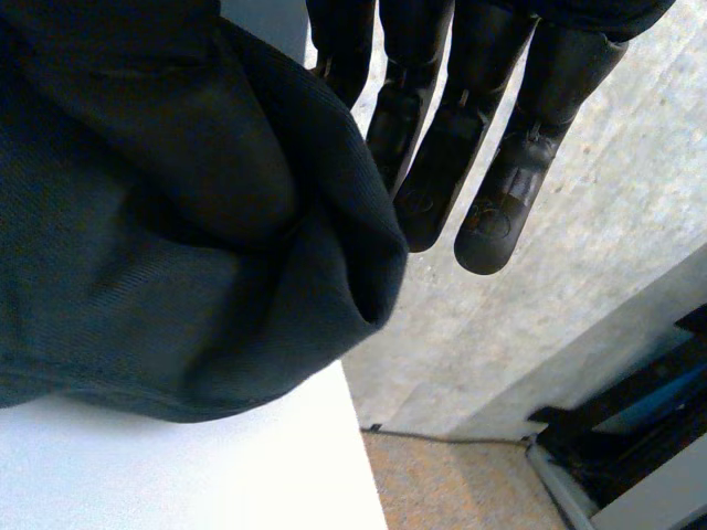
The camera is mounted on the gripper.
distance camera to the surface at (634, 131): 68.5 cm
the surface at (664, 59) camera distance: 62.0 cm
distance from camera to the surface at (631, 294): 94.5 cm
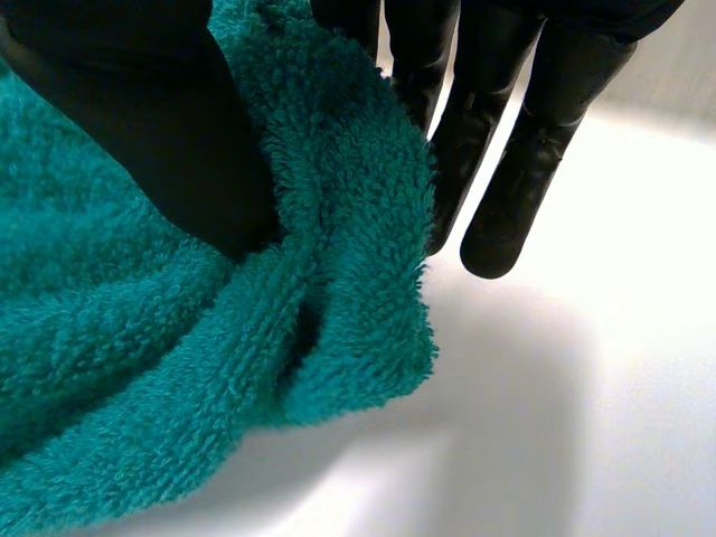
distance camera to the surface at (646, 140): 44.5 cm
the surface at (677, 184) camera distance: 35.5 cm
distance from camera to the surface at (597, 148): 41.7 cm
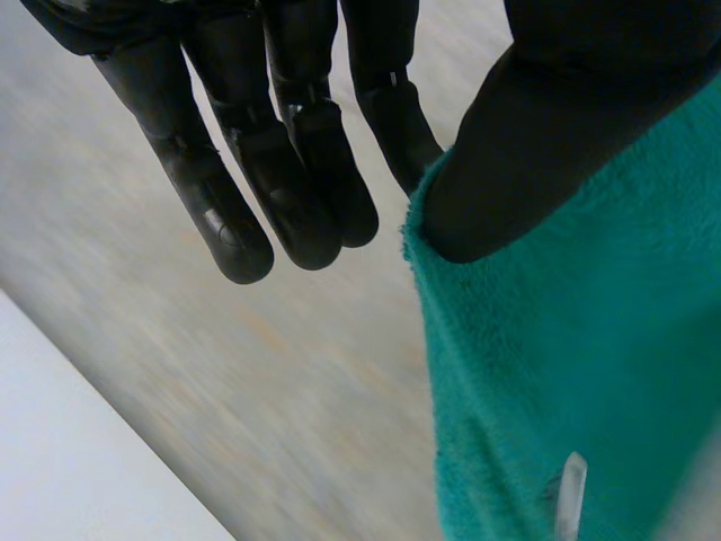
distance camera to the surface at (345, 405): 57.4 cm
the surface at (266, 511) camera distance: 56.4 cm
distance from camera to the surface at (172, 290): 67.6 cm
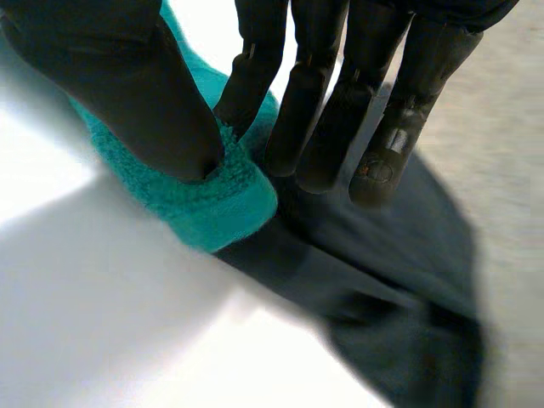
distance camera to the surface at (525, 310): 67.7 cm
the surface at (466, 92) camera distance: 55.2 cm
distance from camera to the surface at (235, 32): 34.7 cm
